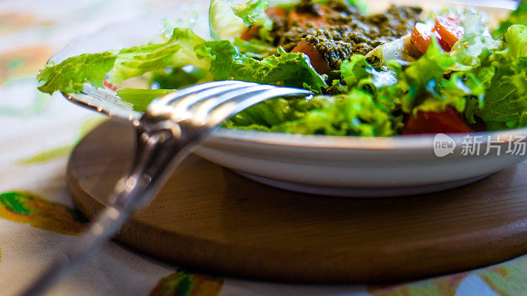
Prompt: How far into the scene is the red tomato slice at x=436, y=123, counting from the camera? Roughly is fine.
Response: Approximately 38 centimetres.

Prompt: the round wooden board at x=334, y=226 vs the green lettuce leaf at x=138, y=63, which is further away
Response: Probably the green lettuce leaf.

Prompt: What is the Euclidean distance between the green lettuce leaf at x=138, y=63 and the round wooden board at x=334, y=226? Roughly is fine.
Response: About 15 centimetres.

